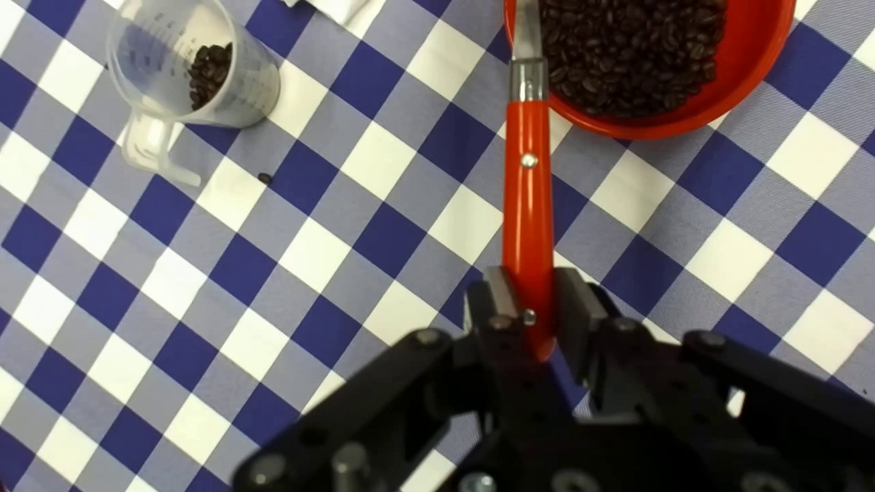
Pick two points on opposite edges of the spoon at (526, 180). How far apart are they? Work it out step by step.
True span ≈ 1.6 cm
Edges: (504, 180), (551, 180)
Apparent span = 551 − 504 = 47 px
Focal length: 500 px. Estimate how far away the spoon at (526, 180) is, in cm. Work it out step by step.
Depth = focal length × true span / apparent span = 500 × 1.6 / 47 = 17.0 cm
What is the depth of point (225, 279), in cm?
39.4
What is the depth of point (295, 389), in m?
0.392
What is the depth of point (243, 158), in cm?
38.6
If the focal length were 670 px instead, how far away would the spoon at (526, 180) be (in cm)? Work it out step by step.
Depth = focal length × true span / apparent span = 670 × 1.6 / 47 = 22.8 cm
